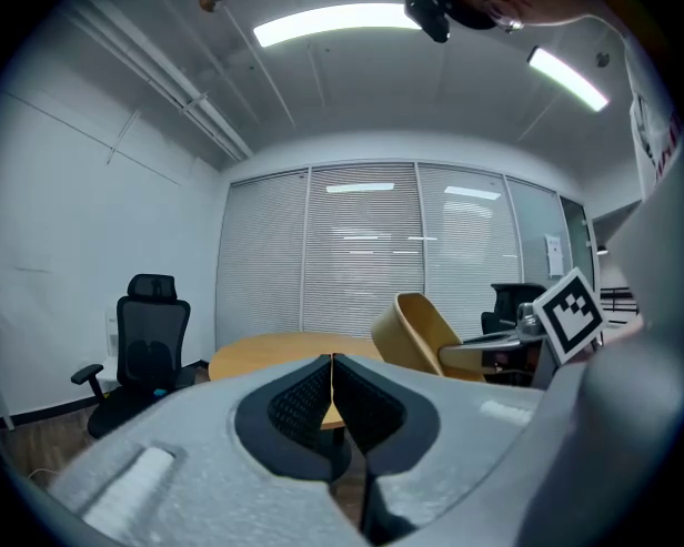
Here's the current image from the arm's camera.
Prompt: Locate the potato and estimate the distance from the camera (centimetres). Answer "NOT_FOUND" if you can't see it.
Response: NOT_FOUND

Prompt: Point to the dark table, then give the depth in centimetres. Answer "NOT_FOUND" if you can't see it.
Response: NOT_FOUND

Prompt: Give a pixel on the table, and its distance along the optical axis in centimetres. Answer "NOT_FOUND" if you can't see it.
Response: x=283, y=352, 88cm

